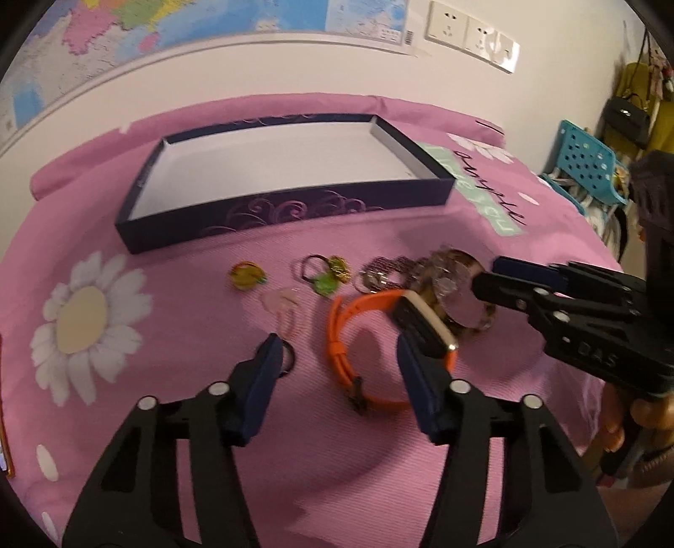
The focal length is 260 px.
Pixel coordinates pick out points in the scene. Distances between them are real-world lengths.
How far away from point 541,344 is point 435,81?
0.481 m

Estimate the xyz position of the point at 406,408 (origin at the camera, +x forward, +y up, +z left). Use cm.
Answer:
(11.0, -6.6, -3.2)

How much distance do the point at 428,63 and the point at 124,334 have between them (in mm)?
566

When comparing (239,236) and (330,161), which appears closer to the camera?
(239,236)

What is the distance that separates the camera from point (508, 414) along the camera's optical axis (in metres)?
0.063

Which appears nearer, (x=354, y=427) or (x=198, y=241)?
(x=354, y=427)

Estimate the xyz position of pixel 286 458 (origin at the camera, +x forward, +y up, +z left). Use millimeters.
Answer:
(96, -87, 25)

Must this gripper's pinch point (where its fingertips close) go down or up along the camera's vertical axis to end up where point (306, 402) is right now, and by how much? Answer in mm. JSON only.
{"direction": "down", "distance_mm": 30}

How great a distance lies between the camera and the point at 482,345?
0.475 feet

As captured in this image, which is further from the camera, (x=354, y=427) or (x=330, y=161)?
(x=330, y=161)

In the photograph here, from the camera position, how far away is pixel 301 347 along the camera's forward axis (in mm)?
135

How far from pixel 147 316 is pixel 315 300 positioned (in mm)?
111

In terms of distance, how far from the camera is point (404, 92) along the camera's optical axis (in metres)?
0.385

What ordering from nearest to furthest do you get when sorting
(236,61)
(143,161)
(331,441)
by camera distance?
1. (331,441)
2. (143,161)
3. (236,61)

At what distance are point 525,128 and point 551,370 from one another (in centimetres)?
69.3

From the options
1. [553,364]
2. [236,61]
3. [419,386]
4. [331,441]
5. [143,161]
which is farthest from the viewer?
[236,61]

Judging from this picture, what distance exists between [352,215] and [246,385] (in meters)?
0.162

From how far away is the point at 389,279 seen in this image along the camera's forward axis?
0.564 feet

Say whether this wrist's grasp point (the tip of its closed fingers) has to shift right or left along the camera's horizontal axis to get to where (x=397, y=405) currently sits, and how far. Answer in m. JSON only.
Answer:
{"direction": "right", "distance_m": 0.028}

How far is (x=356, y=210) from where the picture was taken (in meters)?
0.209

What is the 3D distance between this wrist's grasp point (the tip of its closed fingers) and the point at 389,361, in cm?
3.1

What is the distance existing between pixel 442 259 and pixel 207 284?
157 mm

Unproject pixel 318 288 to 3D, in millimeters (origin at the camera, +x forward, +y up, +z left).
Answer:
(155, -10, 13)

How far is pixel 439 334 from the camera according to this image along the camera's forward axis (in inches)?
4.85

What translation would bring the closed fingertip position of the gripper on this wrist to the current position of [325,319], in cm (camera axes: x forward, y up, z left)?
(1.8, 0.7, 0.8)

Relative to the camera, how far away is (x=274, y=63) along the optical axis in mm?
294

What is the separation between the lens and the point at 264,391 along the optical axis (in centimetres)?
8.6
